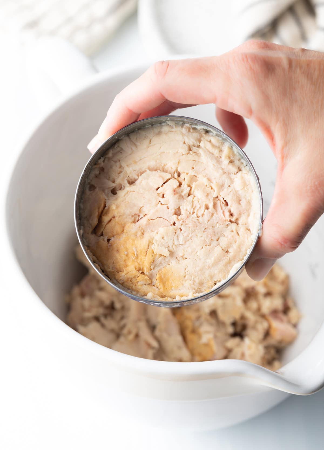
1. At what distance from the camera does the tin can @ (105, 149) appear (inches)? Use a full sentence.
Measured from the camera, the tin can @ (105, 149) is 11.8 in away.
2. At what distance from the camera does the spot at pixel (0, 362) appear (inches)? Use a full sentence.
Measured from the camera, the spot at pixel (0, 362) is 14.9 in away.
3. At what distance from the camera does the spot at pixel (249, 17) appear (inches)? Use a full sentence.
Measured from the camera, the spot at pixel (249, 17) is 17.6 in away.
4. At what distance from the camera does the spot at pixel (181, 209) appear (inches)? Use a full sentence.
Measured from the camera, the spot at pixel (181, 209) is 11.4 in away.
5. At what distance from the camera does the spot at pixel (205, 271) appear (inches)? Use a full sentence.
Measured from the camera, the spot at pixel (205, 271) is 11.0 in away.
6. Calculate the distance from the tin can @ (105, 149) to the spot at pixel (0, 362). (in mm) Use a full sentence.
The 3D distance between the tin can @ (105, 149) and the spot at pixel (0, 362) comes to 154 mm.
